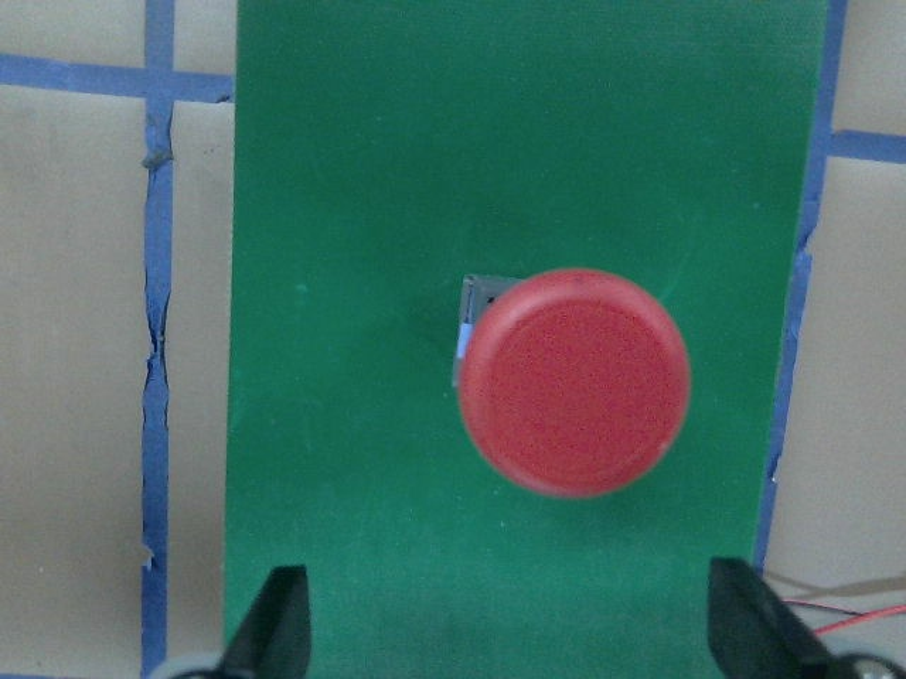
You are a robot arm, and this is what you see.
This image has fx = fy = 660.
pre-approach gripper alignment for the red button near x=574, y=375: Right 0.01 meters; up 0.05 meters
